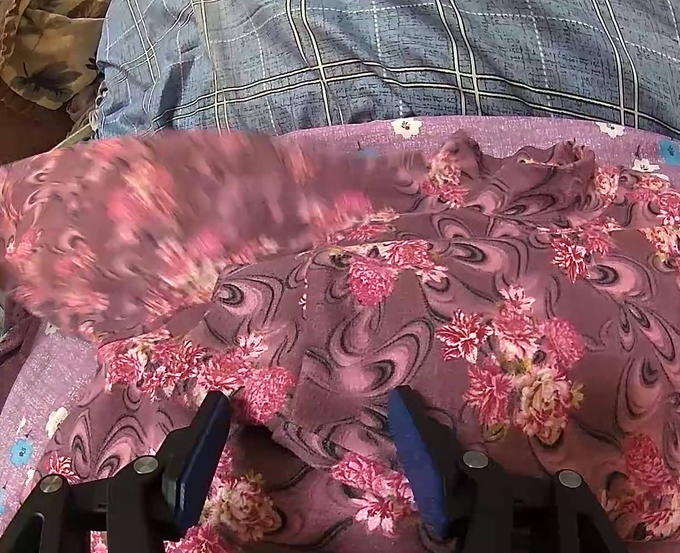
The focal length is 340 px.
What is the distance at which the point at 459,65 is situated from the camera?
0.238m

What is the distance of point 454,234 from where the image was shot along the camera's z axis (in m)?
0.158

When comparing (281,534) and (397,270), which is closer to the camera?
(281,534)

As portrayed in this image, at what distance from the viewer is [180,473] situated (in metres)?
0.064

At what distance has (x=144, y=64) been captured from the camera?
15.21 inches

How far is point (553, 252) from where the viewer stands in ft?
0.448

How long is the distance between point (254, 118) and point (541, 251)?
32.8cm

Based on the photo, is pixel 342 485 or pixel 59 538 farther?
pixel 342 485

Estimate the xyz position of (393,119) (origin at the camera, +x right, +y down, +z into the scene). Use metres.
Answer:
(0.051, -0.140, 0.282)

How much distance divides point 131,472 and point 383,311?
0.102 m

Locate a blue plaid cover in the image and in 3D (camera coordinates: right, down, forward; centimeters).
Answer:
[410, 36], at (6.7, -21.1, 24.4)

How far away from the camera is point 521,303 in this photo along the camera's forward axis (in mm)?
122

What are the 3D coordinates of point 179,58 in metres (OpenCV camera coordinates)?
(-0.204, -0.302, 0.358)

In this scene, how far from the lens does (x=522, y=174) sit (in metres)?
0.169

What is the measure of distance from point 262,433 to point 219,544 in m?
0.044

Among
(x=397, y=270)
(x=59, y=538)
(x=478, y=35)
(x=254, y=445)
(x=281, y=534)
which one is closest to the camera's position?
(x=59, y=538)

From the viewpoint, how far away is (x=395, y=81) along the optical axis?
0.888 ft

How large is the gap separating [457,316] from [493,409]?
0.037 m

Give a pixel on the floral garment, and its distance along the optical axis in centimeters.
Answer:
(493, 315), 12.0 centimeters

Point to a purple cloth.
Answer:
(20,427)
